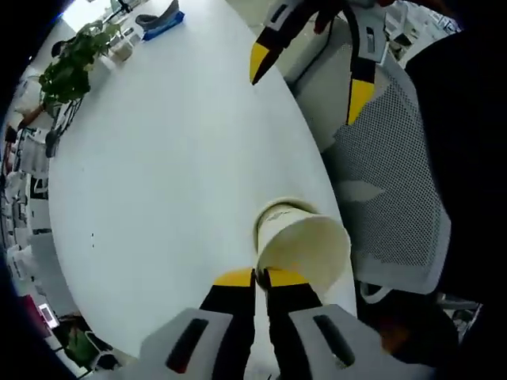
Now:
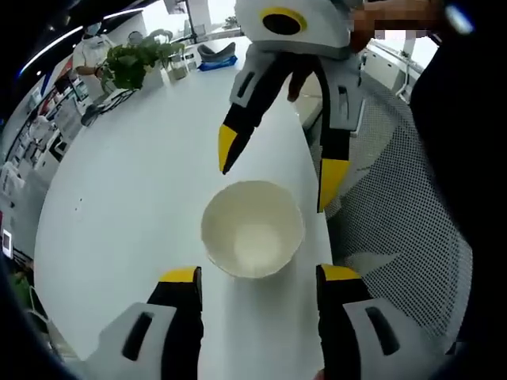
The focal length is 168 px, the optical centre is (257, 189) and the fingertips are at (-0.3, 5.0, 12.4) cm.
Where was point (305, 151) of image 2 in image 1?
[292, 101]
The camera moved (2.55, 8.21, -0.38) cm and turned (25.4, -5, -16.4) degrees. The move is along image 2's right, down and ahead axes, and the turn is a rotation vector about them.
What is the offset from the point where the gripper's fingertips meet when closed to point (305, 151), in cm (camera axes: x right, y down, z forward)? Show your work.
In image 1: (292, 101)
Lens distortion: too large to triangulate
Estimated depth: about 30.2 cm
Right of the camera: about 9.0 cm
Down from the camera: about -7.1 cm
Offset = (right, down, depth) - fingertips = (9.0, -7.1, 30.2) - (-0.3, 5.0, 12.4) = (9.3, -12.1, 17.8) cm
Is that point where the fingertips would close? no
